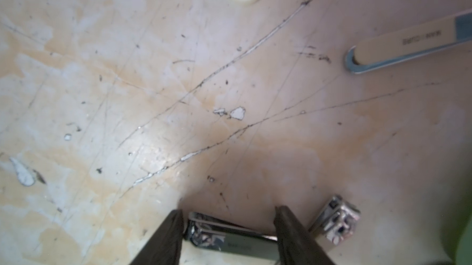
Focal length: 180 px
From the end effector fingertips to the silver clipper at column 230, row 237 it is 0.6 centimeters.
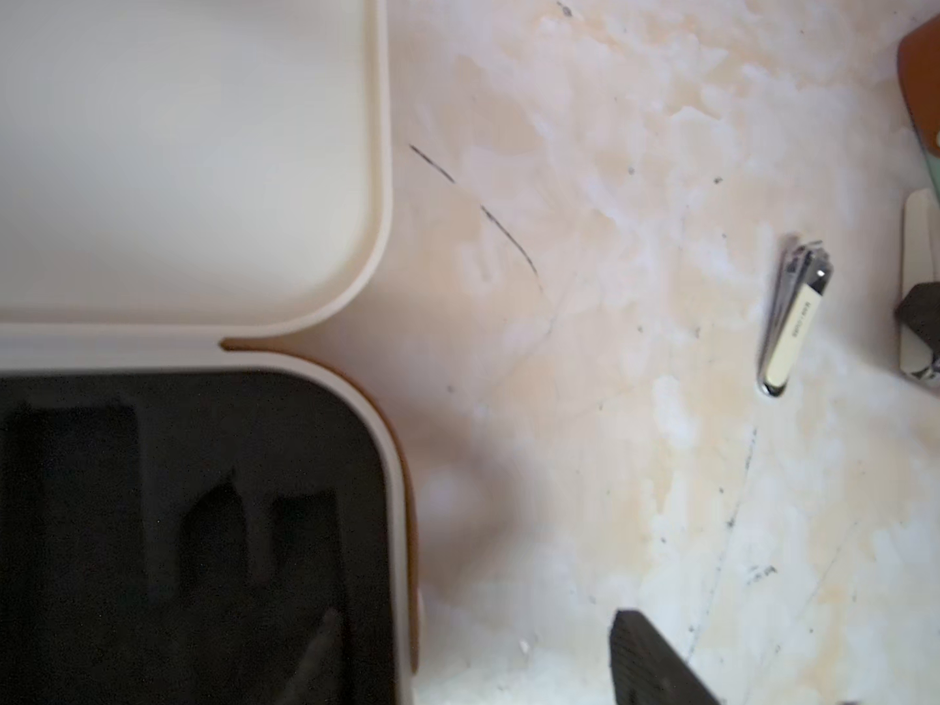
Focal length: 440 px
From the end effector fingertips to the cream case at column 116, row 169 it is 11.8 centimeters.
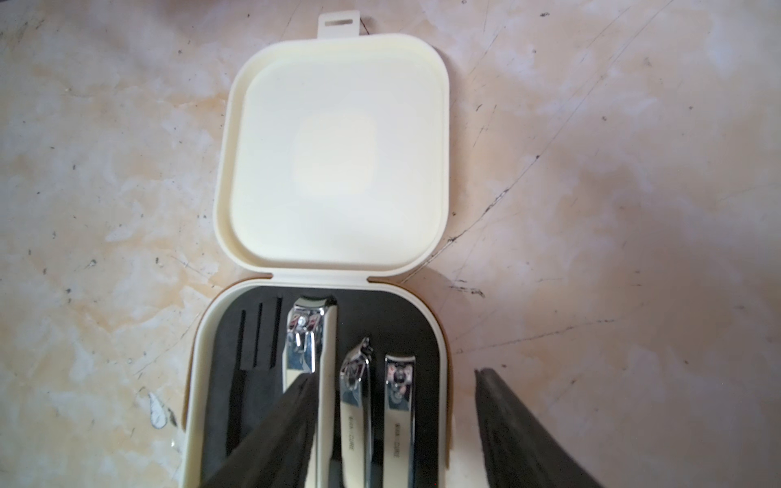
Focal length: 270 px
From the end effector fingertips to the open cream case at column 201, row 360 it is 8.6 centimeters.
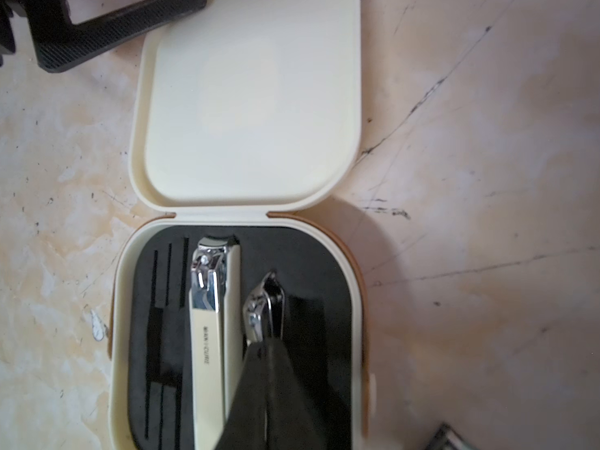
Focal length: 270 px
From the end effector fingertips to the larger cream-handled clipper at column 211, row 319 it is 2.4 centimeters.
